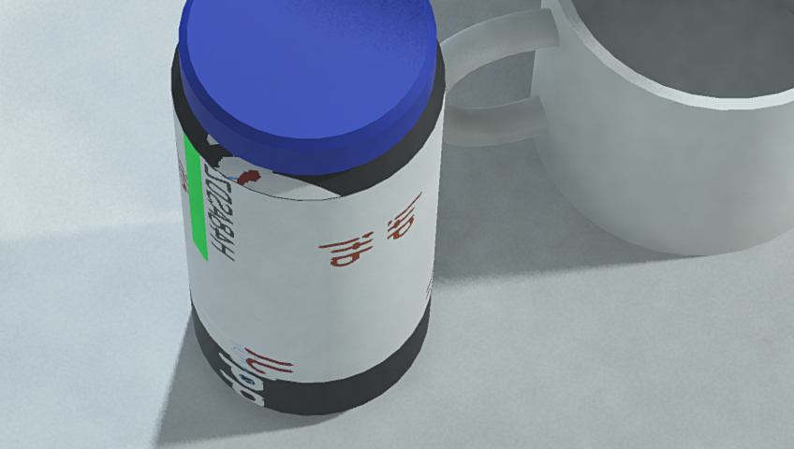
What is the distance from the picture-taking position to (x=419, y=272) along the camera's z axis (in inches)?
29.42

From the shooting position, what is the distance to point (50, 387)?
2.611 ft

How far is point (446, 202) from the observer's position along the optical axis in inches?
32.34

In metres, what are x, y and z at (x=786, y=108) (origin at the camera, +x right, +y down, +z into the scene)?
(0.093, -0.028, 0.749)

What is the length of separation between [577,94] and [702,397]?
0.086m

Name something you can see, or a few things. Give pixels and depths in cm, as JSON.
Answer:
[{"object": "mug", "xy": [642, 128], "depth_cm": 76.3}]

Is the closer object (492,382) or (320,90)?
(320,90)

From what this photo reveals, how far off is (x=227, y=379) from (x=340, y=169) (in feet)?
0.416

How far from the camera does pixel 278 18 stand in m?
0.677

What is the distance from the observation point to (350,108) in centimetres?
66.7

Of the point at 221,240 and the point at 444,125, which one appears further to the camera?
the point at 444,125

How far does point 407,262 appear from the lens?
0.732 meters

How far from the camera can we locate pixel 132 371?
2.619 ft

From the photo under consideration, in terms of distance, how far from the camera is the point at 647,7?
845 mm

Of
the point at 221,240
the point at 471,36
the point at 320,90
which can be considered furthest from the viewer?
the point at 471,36

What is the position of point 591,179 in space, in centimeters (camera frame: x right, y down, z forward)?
(5.0, -1.2, 80.1)

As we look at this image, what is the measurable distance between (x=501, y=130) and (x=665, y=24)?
65 mm
